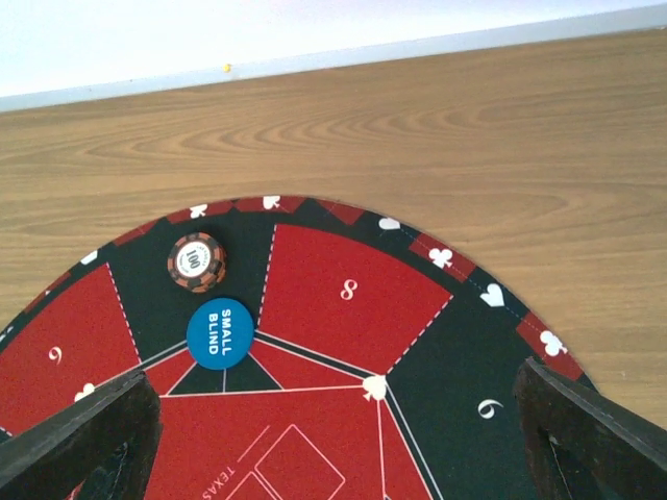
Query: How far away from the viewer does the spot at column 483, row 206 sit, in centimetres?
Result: 28.0 centimetres
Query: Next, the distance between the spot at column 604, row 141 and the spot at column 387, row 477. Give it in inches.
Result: 10.4 inches
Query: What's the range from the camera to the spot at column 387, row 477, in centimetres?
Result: 23.4 centimetres
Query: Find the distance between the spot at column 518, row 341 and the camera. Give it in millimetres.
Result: 245 millimetres
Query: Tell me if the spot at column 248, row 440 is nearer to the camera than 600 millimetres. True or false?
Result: true
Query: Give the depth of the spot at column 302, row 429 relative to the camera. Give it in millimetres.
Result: 251 millimetres
